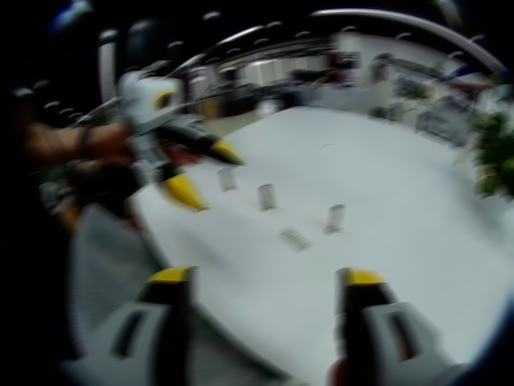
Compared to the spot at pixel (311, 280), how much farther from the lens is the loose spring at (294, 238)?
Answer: Approx. 0.063 metres
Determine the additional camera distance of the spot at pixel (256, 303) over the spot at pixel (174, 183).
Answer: Approx. 0.045 metres
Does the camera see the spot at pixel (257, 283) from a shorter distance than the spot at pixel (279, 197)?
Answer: Yes
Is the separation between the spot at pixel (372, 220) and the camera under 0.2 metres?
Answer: No
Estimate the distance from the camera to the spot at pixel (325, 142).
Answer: Approx. 0.580 metres
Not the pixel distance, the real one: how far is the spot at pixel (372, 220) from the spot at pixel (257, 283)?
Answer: Approx. 0.242 metres
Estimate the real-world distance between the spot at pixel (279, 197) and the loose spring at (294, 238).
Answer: Approx. 0.116 metres
